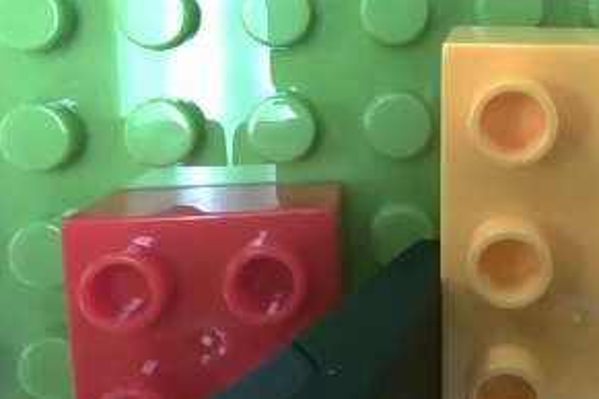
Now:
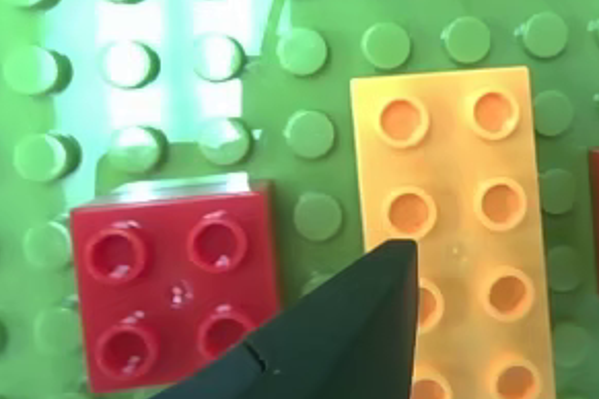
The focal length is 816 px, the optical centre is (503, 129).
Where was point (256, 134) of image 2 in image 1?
[325, 120]
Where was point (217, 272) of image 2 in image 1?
[262, 321]
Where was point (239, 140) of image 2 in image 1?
[302, 128]
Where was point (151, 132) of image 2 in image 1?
[184, 109]
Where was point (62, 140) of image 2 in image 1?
[64, 115]
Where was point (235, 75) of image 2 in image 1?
[301, 37]
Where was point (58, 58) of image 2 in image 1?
[62, 1]
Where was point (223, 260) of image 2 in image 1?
[271, 302]
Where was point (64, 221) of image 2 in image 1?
[64, 222]
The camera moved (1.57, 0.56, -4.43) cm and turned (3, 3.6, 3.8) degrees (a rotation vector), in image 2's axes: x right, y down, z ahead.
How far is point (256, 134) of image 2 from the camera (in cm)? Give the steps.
In image 1: (325, 120)
Lens distortion: small
Corrected for the turn = (325, 120) rotated by (-3, -3.6, -3.8) degrees = (271, 177)
Shift in y = 177 - 134 = 43 px
Pixels from centre = 177 - 129 = 48 px
Depth = (focal length * move down - pixels from centre * move ahead) / shift = (816 * 0.56 - 48 * (-4.43)) / 43 = (456.96 - (-212.64)) / 43 = 669.6 / 43 = 15.6 cm
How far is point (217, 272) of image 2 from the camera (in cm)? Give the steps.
In image 1: (262, 321)
Lens distortion: small
Corrected for the turn = (262, 321) rotated by (-3, -3.6, -3.8) degrees = (216, 389)
Shift in y = 389 - 272 = 117 px
Pixels from centre = 389 - 129 = 260 px
Depth = (focal length * move down - pixels from centre * move ahead) / shift = (816 * 0.56 - 260 * (-4.43)) / 117 = (456.96 - (-1151.8)) / 117 = 1608.76 / 117 = 13.8 cm
